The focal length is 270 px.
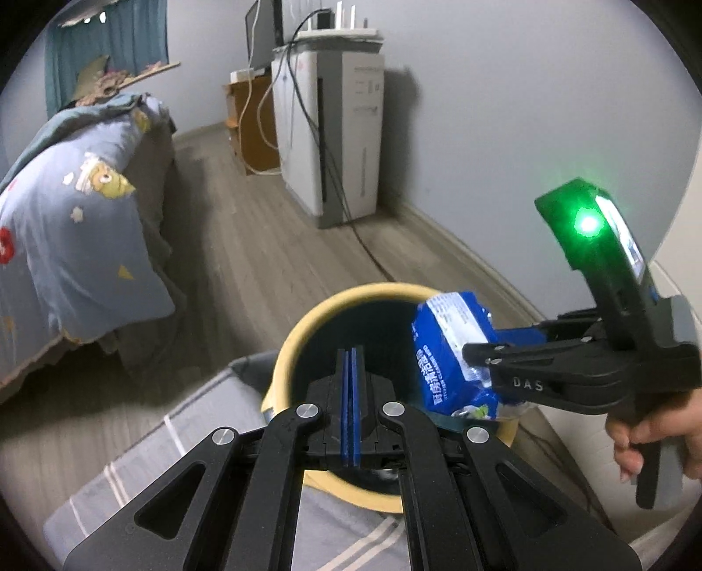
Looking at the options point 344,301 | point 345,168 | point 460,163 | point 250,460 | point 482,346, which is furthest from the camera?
point 345,168

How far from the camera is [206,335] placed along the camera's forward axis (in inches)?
23.03

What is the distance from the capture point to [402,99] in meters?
0.650

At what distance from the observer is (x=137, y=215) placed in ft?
1.059

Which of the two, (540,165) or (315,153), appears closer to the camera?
(540,165)

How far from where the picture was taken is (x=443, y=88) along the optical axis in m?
0.518

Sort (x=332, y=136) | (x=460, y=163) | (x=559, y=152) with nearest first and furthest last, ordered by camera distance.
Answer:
(x=559, y=152)
(x=460, y=163)
(x=332, y=136)

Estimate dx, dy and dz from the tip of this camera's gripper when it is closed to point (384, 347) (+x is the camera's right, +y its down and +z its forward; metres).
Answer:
(0.050, 0.052, 0.271)

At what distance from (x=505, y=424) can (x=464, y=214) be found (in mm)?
586

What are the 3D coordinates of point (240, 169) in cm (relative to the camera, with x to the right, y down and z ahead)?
(-61.1, -66.2, 129.1)

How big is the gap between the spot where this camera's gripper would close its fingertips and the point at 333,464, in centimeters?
6.7

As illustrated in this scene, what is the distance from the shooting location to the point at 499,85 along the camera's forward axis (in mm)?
390

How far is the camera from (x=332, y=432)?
0.072m

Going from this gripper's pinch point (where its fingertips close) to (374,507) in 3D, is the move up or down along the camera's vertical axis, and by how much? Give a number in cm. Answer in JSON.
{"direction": "down", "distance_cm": 14.2}

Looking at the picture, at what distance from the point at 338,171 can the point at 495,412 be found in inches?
29.75

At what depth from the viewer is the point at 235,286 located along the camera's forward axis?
0.698 m

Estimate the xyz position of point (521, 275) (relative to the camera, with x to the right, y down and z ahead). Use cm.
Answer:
(41.8, -3.6, 57.0)

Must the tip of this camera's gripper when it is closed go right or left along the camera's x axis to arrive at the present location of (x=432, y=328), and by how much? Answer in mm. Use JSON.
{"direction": "right", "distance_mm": 71}

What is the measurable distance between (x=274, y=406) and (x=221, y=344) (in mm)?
414

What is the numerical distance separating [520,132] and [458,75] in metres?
0.213

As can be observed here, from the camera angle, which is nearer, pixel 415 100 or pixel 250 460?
pixel 250 460

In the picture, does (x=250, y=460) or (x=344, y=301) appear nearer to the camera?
(x=250, y=460)

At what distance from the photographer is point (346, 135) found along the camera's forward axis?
0.681 meters

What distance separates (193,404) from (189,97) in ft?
9.544

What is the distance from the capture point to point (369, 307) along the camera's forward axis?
33.7 centimetres

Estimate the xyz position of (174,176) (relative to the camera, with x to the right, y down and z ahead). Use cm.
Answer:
(-110.6, -70.9, 131.4)

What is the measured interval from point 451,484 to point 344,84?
30.94 inches
